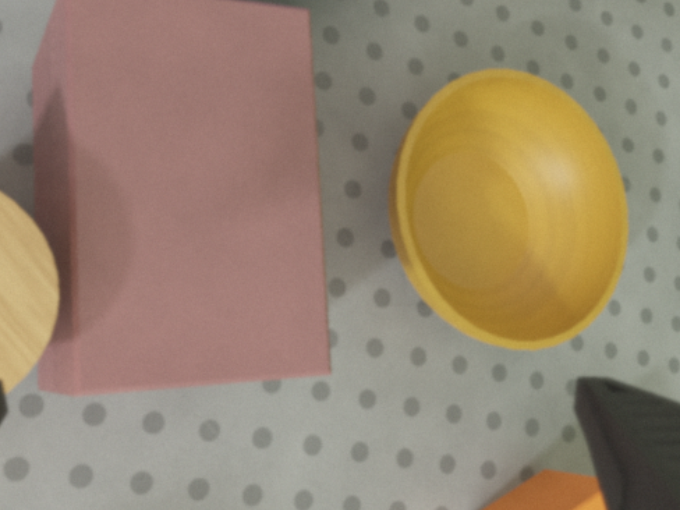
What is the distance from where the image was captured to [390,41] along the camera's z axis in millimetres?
322

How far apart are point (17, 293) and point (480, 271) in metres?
0.19

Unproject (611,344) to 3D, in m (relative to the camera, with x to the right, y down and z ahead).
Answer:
(0.112, 0.037, 0.351)

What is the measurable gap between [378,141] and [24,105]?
0.399 ft

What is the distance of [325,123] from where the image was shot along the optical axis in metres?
0.31

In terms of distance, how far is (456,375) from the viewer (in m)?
0.32

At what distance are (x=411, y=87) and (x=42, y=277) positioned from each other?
0.18 meters

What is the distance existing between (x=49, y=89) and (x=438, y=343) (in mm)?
162

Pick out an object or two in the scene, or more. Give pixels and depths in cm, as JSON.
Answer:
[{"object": "bowl", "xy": [509, 211], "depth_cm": 33.1}, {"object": "block", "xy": [179, 191], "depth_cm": 20.6}]

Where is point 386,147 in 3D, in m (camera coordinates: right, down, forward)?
(0.017, -0.040, 0.316)

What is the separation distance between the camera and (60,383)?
0.694 feet

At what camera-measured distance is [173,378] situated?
0.20 metres

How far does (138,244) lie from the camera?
0.659ft

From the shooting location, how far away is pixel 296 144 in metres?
0.22

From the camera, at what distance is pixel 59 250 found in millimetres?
212
